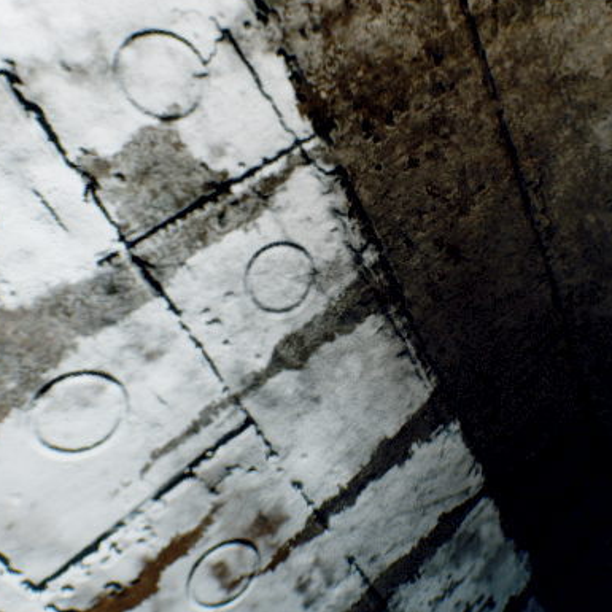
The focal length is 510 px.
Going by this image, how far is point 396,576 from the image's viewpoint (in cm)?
107

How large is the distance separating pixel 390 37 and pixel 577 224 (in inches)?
22.8

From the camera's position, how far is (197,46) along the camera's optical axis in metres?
0.67

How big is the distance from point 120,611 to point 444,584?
672 mm

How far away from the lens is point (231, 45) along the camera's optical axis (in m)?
0.69

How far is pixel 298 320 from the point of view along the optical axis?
834 millimetres

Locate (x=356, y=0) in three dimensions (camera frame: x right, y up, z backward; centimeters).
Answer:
(8, 47, -74)

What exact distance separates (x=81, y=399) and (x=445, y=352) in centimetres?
63

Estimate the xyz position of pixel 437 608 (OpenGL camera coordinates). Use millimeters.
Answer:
(294, -649, -1149)

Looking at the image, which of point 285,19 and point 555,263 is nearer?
point 285,19

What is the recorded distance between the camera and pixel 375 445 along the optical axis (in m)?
0.97

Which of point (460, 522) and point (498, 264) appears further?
point (460, 522)

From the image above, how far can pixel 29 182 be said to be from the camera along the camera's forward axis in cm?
64

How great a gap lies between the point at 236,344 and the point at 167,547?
32 centimetres

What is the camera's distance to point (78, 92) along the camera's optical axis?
0.63 meters

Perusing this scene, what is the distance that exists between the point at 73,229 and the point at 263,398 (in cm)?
37

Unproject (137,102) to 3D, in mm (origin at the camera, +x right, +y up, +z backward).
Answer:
(-213, 265, -659)

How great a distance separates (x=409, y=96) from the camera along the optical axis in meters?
0.82

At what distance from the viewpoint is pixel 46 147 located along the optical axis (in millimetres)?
633

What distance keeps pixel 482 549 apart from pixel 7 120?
1.21 meters

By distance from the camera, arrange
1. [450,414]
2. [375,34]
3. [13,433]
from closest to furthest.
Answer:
[13,433] → [375,34] → [450,414]

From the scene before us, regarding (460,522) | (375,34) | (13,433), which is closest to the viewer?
(13,433)

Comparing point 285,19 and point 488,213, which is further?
point 488,213
